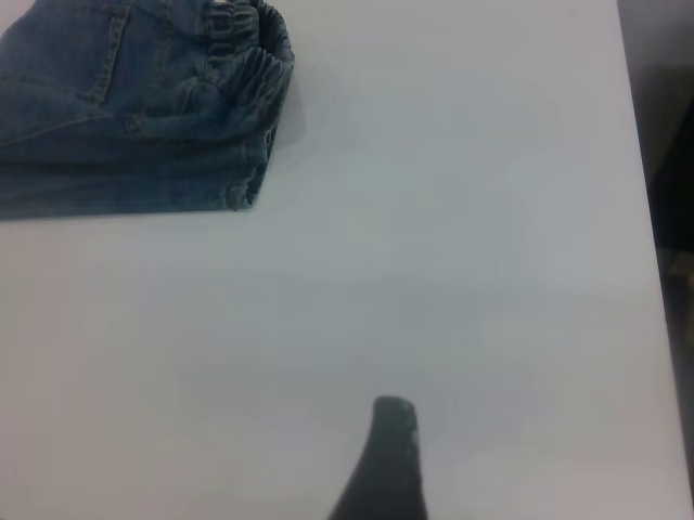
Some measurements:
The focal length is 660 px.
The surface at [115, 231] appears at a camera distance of 0.495 m.
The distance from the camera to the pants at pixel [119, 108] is 0.543 m.
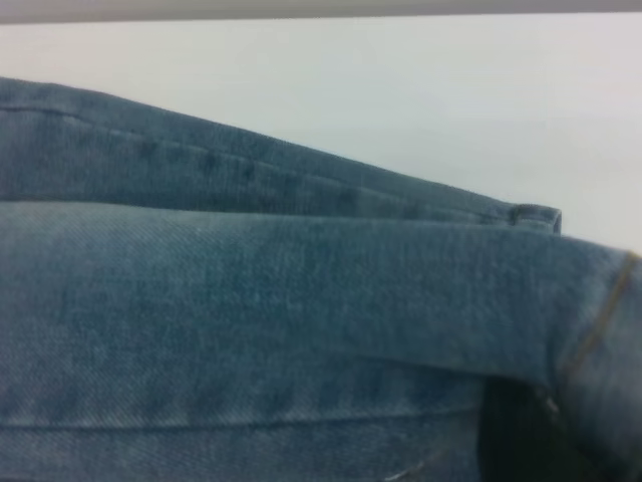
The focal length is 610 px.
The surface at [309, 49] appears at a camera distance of 0.331 m.
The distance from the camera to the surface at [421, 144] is 0.297 m.
